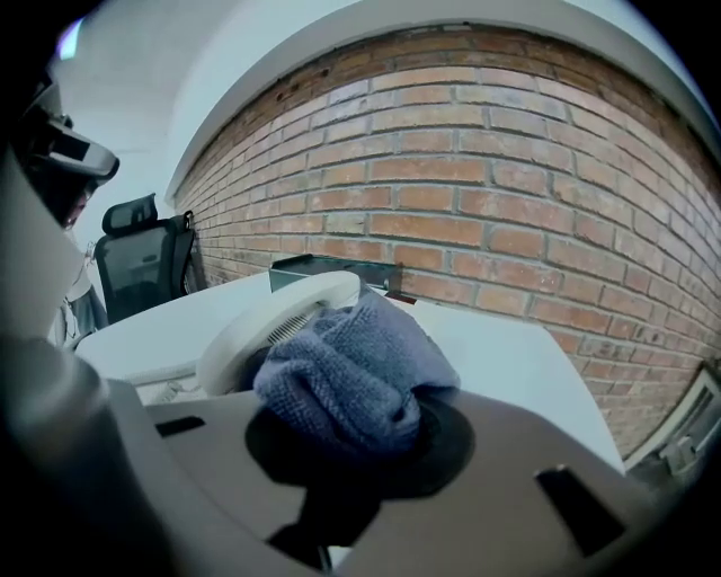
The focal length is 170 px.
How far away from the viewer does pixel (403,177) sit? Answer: Approx. 303 mm.
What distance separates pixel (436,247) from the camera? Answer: Approx. 317 mm.
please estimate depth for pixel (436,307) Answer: Approx. 342 mm.
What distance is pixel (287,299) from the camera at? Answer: Approx. 156 mm.
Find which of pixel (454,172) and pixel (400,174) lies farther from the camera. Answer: Pixel (400,174).
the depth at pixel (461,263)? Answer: Approx. 303 mm.
